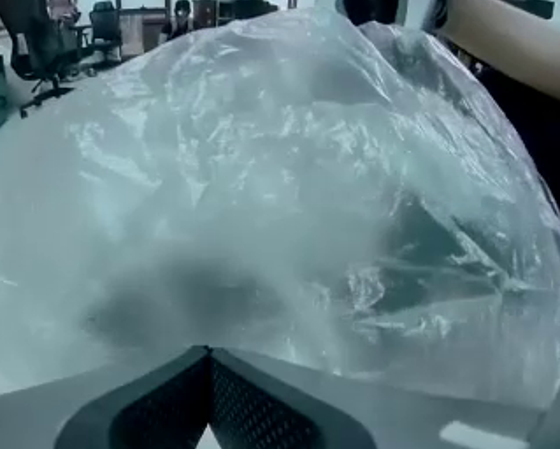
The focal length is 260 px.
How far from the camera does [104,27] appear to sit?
2.918 meters

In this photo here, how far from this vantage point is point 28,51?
3.487 ft

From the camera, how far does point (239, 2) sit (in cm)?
311.1

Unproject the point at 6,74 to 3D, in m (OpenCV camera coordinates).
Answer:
(-2.056, -1.243, 1.191)

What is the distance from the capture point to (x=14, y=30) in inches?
36.60

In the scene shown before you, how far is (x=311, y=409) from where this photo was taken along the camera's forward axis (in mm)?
70

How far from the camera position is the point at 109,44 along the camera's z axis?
3086 mm

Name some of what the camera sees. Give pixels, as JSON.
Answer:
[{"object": "film", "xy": [304, 204]}]

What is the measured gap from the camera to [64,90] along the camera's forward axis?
151.6 centimetres

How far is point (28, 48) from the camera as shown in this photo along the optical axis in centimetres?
104.9
